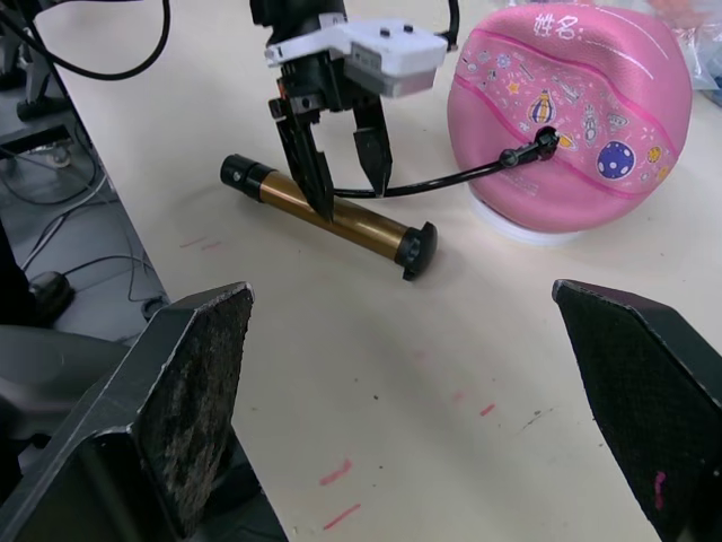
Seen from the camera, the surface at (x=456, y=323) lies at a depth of 31 cm.
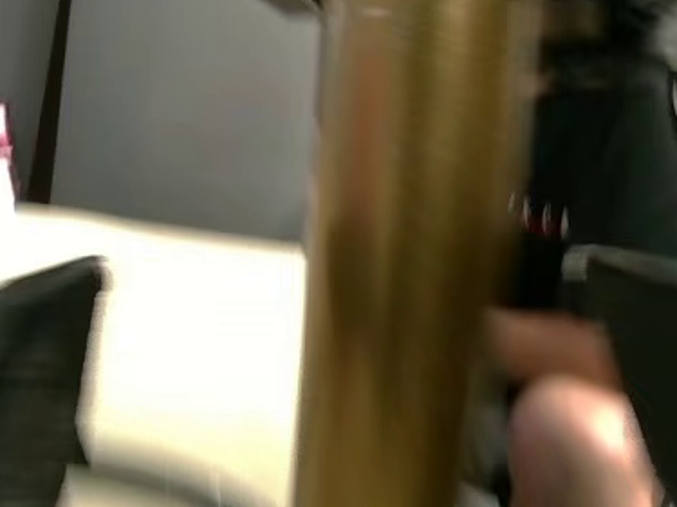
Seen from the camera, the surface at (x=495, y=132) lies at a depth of 10 cm.
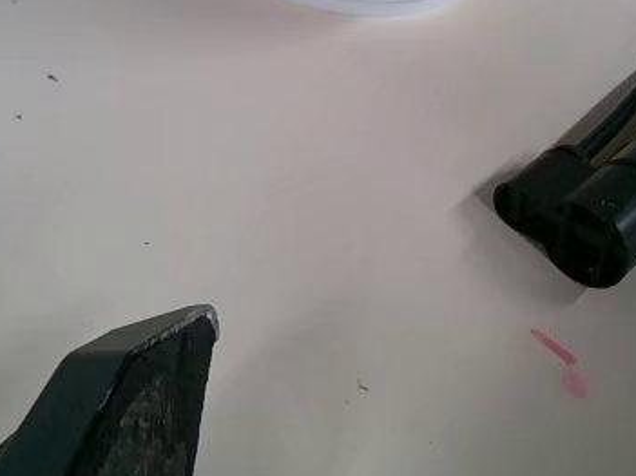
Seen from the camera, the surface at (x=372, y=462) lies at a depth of 15 cm.
